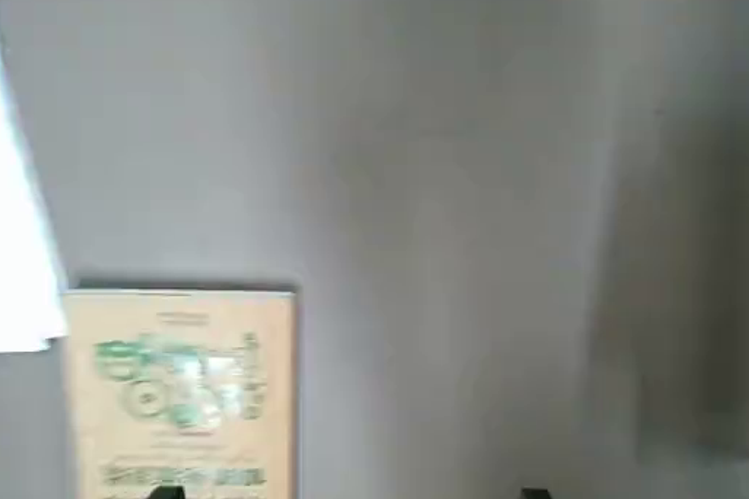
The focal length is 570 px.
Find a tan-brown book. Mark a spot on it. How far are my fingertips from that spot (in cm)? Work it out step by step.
Where the fingertips would meet: at (356, 496), depth ≈ 15.6 cm
Tan-brown book: at (181, 422), depth ≈ 45.7 cm
Ahead = object depth − fingertip depth = 45.7 − 15.6 = 30.1 cm
Right of the fingertips ≈ -15.7 cm
Down from the fingertips ≈ 3.8 cm
Total distance = √(ahead² + right² + down²) = √(30.1² + (-15.7)² + 3.8²) = 34.2 cm
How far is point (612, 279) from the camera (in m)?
0.483
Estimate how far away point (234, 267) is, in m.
0.442
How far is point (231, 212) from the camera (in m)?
0.431
